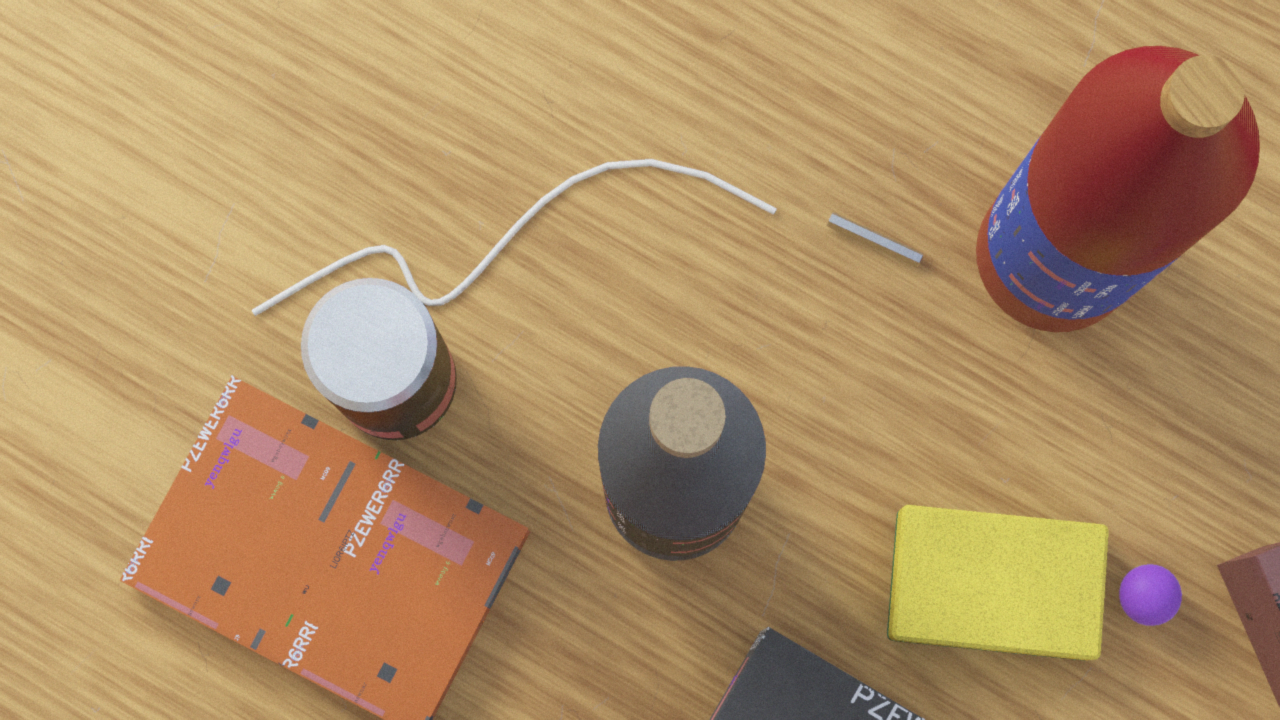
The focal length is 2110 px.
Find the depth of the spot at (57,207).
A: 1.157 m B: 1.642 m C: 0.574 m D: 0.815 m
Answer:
A
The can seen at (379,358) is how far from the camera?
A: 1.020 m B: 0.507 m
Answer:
A
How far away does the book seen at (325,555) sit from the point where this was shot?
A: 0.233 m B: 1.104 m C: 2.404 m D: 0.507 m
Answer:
B
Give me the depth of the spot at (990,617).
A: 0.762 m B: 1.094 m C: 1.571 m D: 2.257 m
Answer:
B
